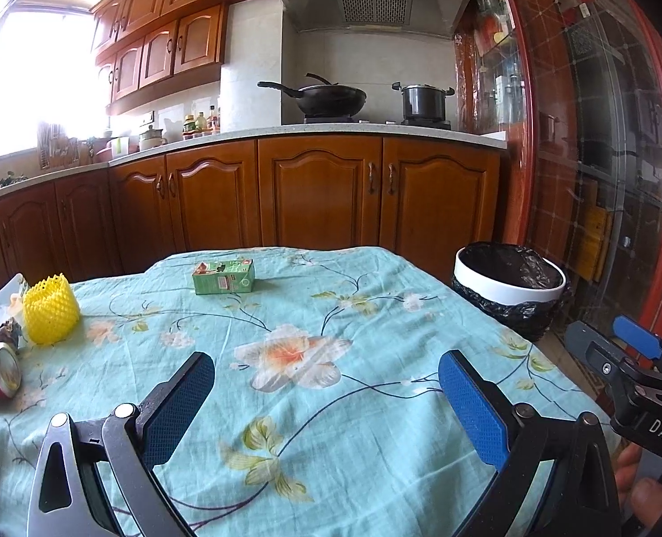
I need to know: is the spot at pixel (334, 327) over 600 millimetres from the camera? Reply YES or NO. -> NO
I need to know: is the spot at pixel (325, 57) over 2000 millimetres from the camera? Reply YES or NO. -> NO
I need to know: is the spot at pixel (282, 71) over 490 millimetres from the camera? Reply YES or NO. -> YES
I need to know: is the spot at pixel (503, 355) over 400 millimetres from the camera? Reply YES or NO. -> NO
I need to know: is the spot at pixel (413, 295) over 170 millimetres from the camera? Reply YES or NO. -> YES
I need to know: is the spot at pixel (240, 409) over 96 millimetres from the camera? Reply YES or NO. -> YES
